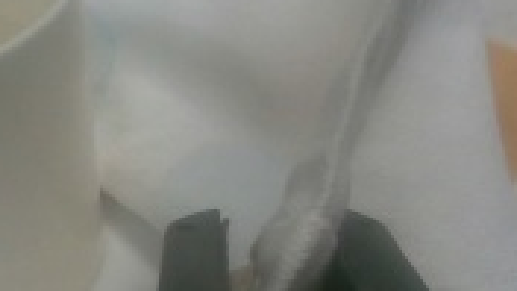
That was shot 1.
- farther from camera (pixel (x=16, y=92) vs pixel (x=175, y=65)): pixel (x=175, y=65)
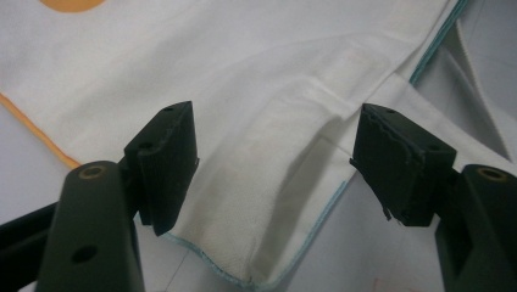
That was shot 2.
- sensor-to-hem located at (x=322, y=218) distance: 13 cm
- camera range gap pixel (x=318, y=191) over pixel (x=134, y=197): 5 cm
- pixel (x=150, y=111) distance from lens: 15 cm
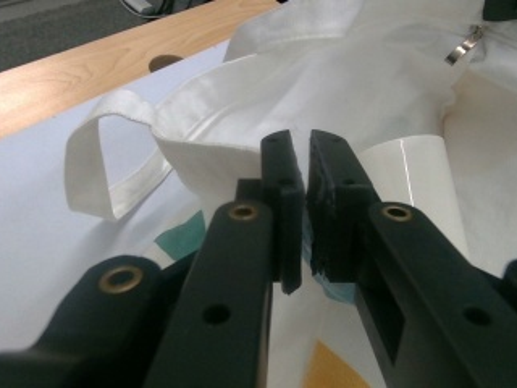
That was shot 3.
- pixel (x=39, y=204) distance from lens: 27 cm
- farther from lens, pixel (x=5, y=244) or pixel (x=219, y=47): pixel (x=219, y=47)
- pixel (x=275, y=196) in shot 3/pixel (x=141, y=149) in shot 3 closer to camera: pixel (x=275, y=196) in shot 3
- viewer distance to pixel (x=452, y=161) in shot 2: 7 cm
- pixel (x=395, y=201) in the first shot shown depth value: 14 cm
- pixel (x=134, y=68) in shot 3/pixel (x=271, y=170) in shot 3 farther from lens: pixel (x=134, y=68) in shot 3
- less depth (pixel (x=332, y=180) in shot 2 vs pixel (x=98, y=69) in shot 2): pixel (x=332, y=180) in shot 2
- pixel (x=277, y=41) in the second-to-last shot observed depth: 16 cm
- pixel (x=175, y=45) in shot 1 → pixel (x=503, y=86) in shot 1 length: 11 cm
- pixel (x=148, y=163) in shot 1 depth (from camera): 20 cm
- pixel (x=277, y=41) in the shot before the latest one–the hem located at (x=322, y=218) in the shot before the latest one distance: 11 cm
